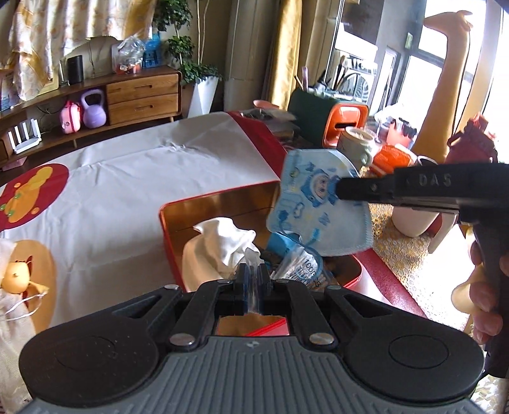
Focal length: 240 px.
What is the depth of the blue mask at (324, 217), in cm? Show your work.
Physical size ≈ 8.1 cm
Edges: (314, 251), (343, 155)
Size in pixels = √((343 - 314)² + (251 - 155)²) = 100 px
Distance from the camera = focal length · physical size / size in pixels = 240 · 8.1 / 100 = 19.4 cm
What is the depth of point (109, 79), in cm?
117.6
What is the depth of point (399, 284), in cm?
29.4
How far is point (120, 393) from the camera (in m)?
0.035
